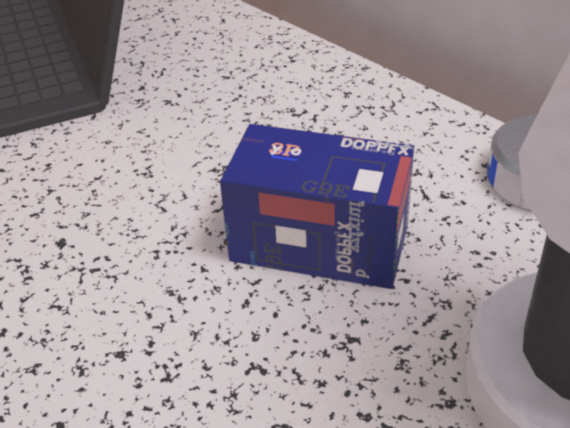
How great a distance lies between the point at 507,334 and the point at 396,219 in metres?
0.095

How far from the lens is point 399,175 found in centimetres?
52.6

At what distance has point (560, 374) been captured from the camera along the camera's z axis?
43.6 cm

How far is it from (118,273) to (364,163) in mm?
188

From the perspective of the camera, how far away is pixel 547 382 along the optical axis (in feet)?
1.474

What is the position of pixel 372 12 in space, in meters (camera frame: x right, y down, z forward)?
(0.086, -0.197, 0.806)

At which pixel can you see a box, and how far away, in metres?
(318,204), 0.520 metres

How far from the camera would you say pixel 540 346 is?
17.43 inches

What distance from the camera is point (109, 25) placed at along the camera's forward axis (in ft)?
2.216

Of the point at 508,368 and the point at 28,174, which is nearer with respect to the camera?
the point at 508,368

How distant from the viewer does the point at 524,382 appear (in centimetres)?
45.2

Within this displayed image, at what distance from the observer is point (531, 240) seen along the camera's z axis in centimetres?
58.4

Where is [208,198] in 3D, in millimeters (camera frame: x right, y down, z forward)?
(-58, -12, 631)

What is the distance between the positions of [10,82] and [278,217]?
13.34 inches

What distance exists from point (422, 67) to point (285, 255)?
0.319 meters

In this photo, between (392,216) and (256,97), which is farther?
(256,97)

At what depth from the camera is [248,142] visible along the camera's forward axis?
558mm

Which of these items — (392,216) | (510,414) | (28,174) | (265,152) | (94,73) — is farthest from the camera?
(94,73)
